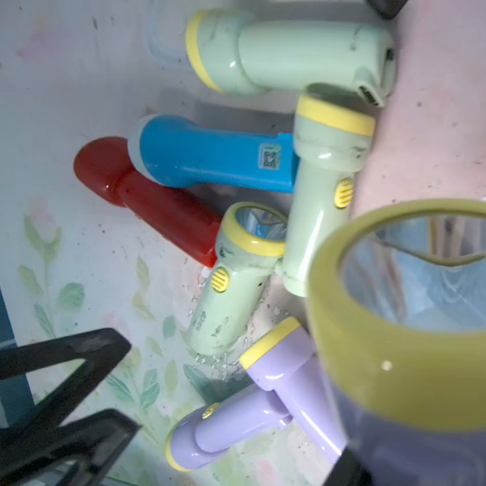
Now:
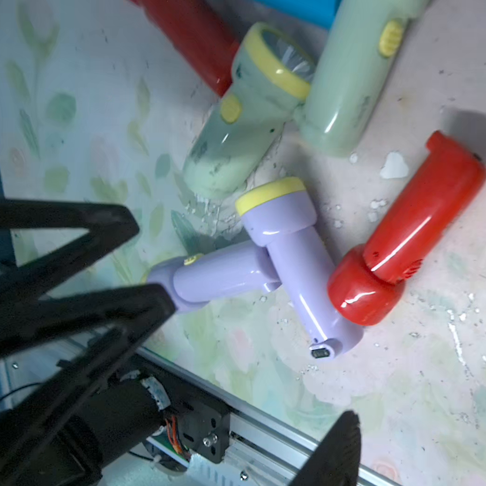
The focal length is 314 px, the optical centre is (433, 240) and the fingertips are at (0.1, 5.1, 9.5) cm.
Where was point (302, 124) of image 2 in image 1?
[284, 278]
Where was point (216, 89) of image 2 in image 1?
[205, 262]
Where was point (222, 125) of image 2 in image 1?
[215, 295]
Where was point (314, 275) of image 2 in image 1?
[321, 400]
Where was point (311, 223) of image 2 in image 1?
[311, 354]
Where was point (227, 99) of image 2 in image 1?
[215, 273]
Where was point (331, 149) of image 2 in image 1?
[311, 291]
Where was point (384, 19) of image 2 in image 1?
[334, 182]
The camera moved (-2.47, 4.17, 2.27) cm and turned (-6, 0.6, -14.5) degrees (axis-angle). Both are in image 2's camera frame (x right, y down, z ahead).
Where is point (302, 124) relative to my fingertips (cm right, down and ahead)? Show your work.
Match in image 1: (284, 278)
Lens distortion: small, but non-square pixels can throw off triangulation
Estimated depth ≈ 19.2 cm
Right of the camera ≈ -8.0 cm
Down from the camera ≈ -6.6 cm
Offset = (right, down, depth) − fingertips = (-8.0, -6.6, 19.2) − (0.1, 5.1, 9.5) = (-8.1, -11.7, 9.7) cm
Between the fingers? no
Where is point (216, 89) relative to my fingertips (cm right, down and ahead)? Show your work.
Match in image 1: (205, 262)
Lens distortion: small, but non-square pixels can throw off triangulation
Estimated depth ≈ 21.0 cm
Right of the camera ≈ -14.5 cm
Down from the camera ≈ -9.5 cm
Offset = (right, down, depth) − fingertips = (-14.5, -9.5, 21.0) − (0.1, 5.1, 9.5) = (-14.6, -14.6, 11.5) cm
Between the fingers? no
